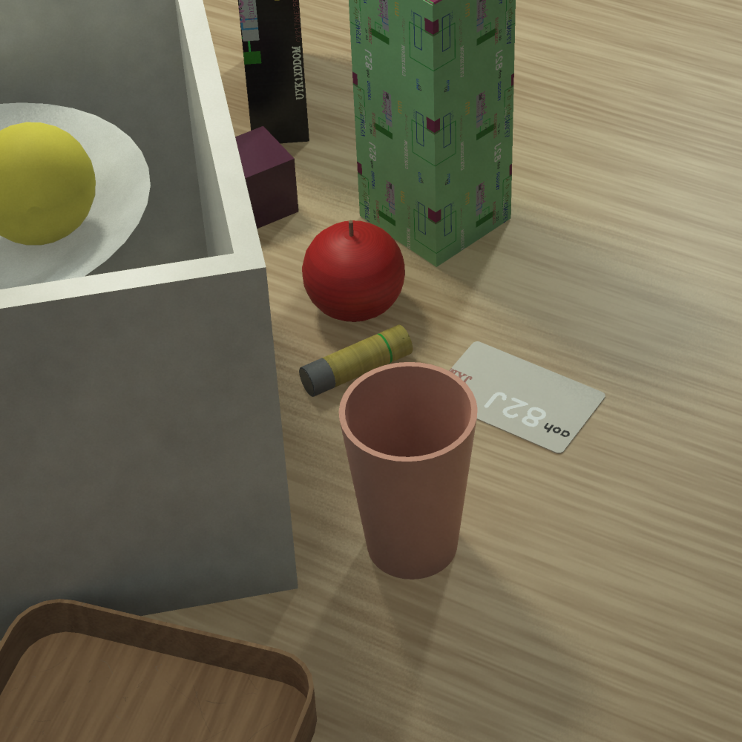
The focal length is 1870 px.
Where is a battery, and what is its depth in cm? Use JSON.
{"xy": [355, 360], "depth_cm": 105.8}
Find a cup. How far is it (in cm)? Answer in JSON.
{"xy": [412, 487], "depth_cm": 90.3}
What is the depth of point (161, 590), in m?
0.94
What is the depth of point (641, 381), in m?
1.06
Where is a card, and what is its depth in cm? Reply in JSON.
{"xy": [526, 397], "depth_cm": 105.4}
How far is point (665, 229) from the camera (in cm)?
115.3
